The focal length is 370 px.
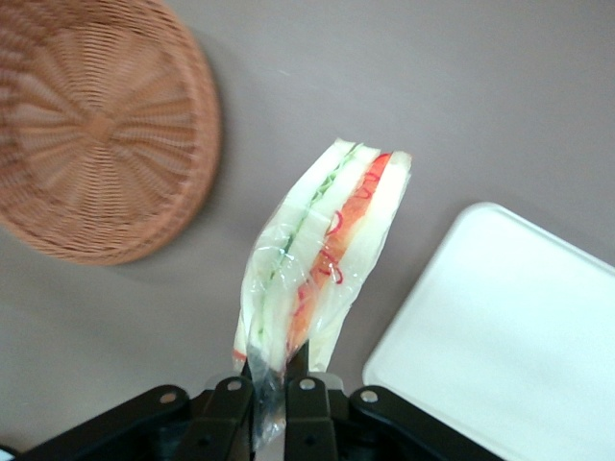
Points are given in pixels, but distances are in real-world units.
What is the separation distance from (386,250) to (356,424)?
1.077 feet

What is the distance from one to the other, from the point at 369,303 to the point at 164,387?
1.138ft

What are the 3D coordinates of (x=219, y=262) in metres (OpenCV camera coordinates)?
(-0.108, 0.032, 0.445)

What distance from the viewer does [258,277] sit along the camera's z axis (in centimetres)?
15.3

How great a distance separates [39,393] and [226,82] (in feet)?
1.588

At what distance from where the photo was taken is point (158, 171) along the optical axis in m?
0.418

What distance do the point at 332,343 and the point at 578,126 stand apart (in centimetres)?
38.3

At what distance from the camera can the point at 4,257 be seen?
0.473 m

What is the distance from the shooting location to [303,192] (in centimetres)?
18.2

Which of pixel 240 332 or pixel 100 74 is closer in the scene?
pixel 240 332

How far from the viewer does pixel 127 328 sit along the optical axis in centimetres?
47.5

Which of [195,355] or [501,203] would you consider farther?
[195,355]

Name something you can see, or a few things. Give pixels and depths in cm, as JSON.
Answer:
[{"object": "sandwich", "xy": [321, 254], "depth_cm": 16.2}]

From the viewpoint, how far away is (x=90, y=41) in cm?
39.8

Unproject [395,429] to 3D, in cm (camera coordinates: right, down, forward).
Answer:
(2.2, 5.0, 9.5)

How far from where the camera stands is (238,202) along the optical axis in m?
0.428

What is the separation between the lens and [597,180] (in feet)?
1.275

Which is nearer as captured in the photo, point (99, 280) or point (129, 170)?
point (129, 170)
